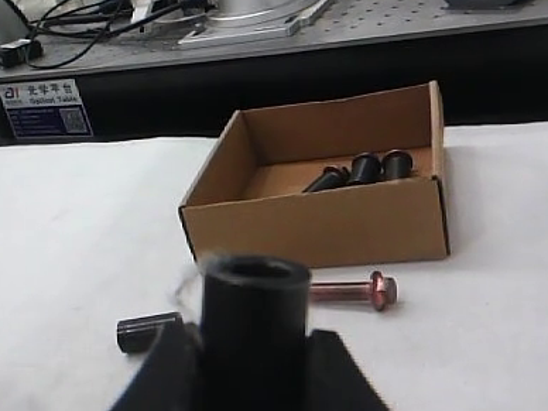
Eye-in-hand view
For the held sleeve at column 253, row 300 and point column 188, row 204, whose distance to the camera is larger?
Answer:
point column 188, row 204
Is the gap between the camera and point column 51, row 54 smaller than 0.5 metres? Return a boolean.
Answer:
false
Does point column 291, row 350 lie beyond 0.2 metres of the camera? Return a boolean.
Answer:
false
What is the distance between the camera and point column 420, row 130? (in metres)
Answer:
0.489 metres
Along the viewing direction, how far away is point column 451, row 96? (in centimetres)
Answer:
56.6 centimetres
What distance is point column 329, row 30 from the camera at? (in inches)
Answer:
24.1 inches
